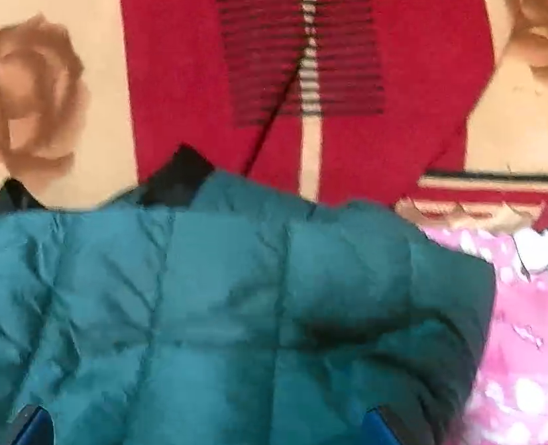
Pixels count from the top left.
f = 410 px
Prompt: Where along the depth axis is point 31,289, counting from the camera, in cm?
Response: around 14.7 cm

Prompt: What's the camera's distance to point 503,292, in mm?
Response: around 235 mm

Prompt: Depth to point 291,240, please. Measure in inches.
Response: around 6.7 in

